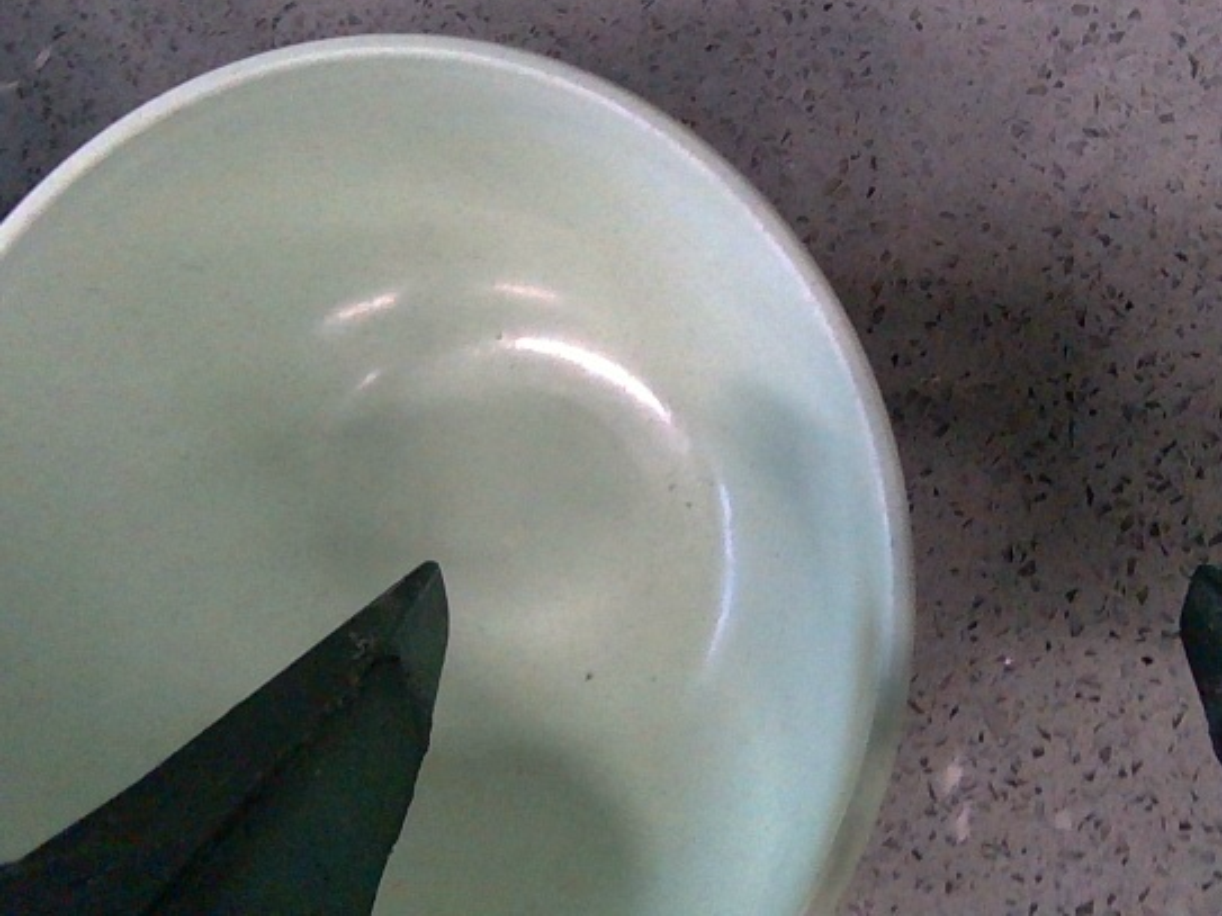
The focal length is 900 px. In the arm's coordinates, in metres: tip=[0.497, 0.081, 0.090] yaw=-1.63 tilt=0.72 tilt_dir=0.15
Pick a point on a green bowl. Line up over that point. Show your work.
Green bowl: pixel (376, 307)
Where the gripper would land: (821, 574)
Error right in the image ≈ -0.074 m
Error up in the image ≈ 0.043 m
Image right, in the arm's axes = (cos(yaw), sin(yaw)) = (cos(-1.63), sin(-1.63)) = (-0.059, -0.998)
Image up, in the arm's axes = (-sin(yaw), cos(yaw)) = (0.998, -0.059)
Move = error right · image right + error up · image up = -0.074 · (-0.059, -0.998) + 0.043 · (0.998, -0.059) = (0.047, 0.071) m
New position = tip + move = (0.497, 0.081) + (0.047, 0.071) = (0.544, 0.152) m
Length of the move = √(0.047² + 0.071²) = 0.085 m
Lined up before the move (within 0.02 m)? 0.085 ≥ 0.02, so no
